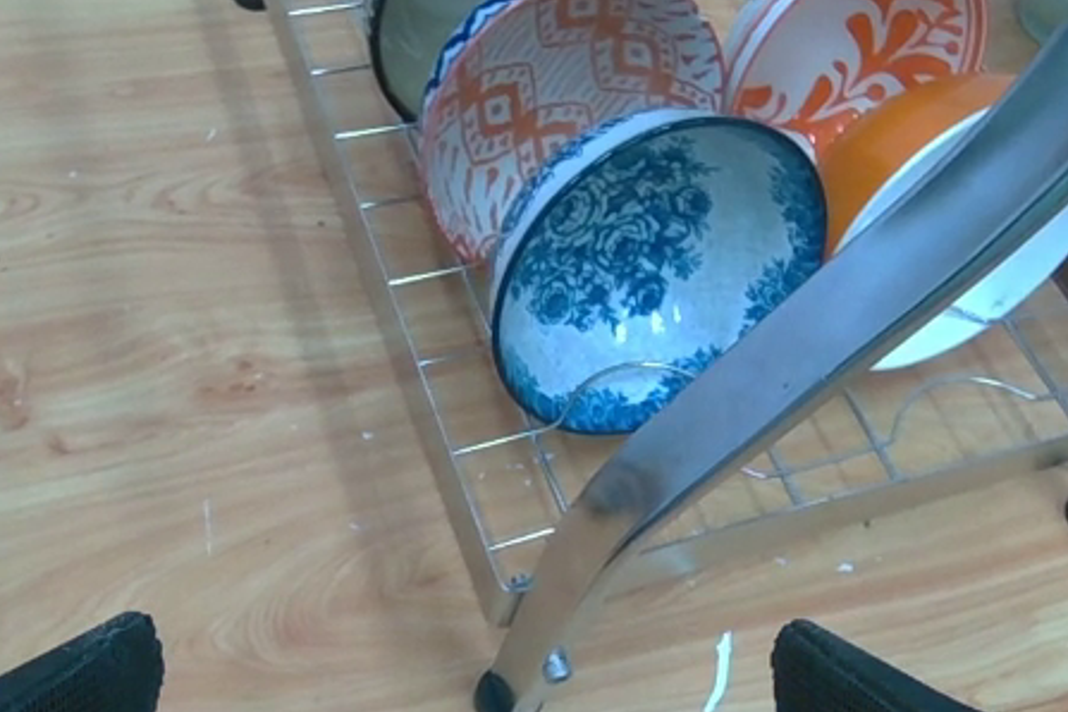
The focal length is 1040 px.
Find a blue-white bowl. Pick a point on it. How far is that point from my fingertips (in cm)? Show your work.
Where the fingertips would meet: at (459, 641), depth ≈ 14.9 cm
Blue-white bowl: at (667, 221), depth ≈ 37.1 cm
Forward = object depth - fingertip depth = 37.1 - 14.9 = 22.2 cm
Right of the fingertips ≈ 7.4 cm
Down from the fingertips ≈ -12.3 cm
Straight-line distance = √(forward² + right² + down²) = √(22.2² + 7.4² + (-12.3)²) = 26.4 cm
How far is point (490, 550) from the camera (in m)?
0.363
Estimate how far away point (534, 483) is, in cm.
40.4
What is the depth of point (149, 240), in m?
0.438
